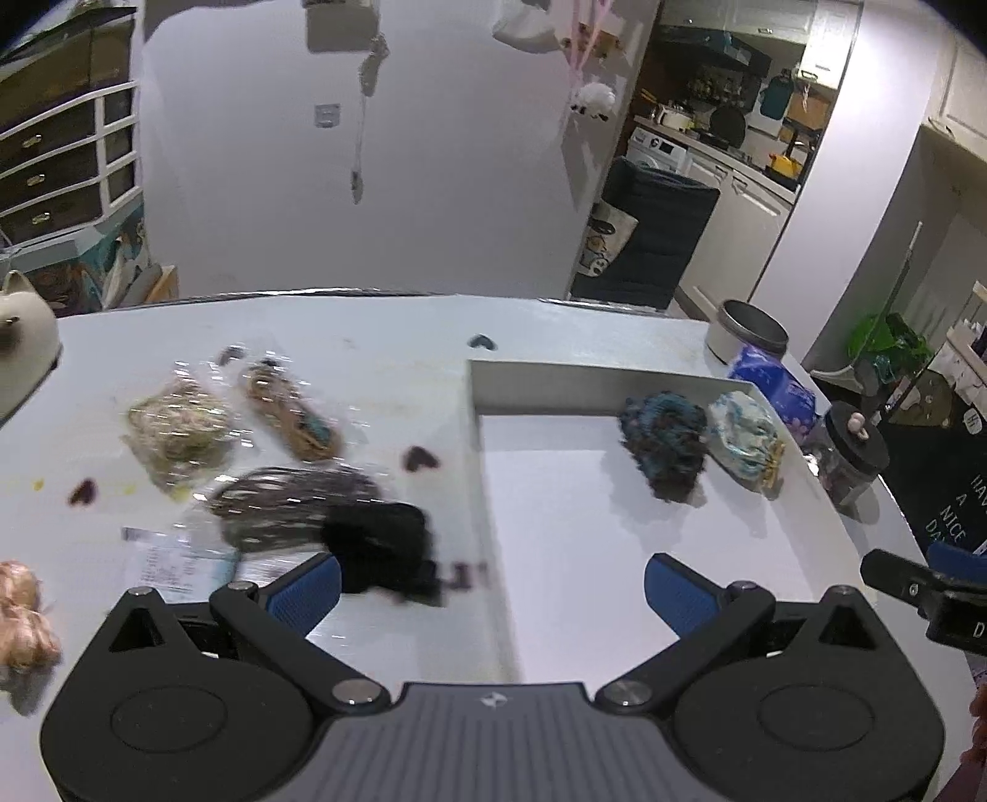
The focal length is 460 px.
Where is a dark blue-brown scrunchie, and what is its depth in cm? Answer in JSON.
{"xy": [664, 448], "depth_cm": 35.4}
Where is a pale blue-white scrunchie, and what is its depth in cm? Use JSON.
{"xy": [744, 442], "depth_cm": 39.4}
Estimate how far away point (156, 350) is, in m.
0.383
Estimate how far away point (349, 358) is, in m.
0.423
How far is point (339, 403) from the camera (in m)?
0.382
